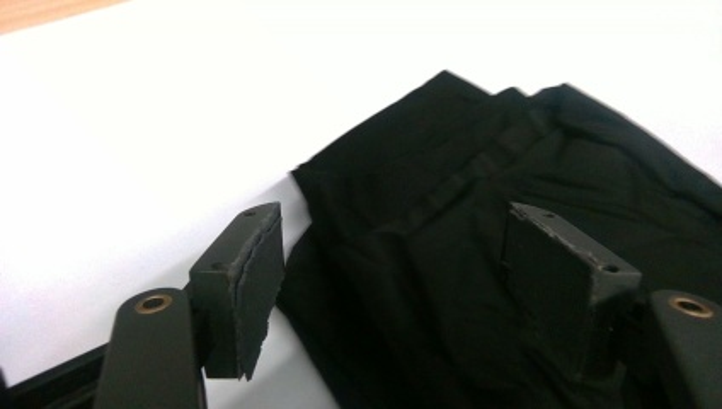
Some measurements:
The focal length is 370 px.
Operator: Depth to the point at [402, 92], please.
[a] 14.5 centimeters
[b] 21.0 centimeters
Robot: [b]
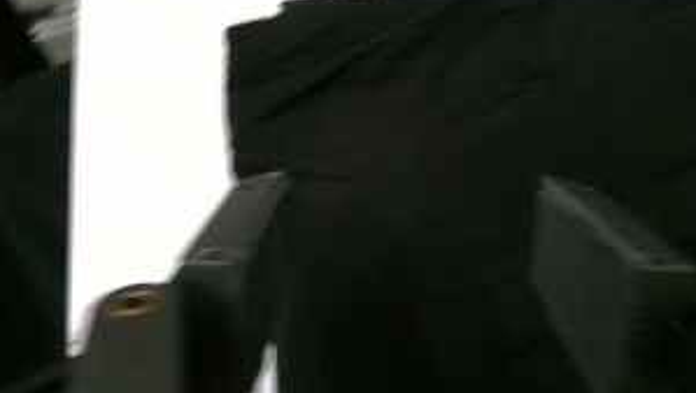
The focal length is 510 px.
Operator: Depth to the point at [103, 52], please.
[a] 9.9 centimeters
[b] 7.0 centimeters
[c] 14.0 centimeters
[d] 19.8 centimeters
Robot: [d]
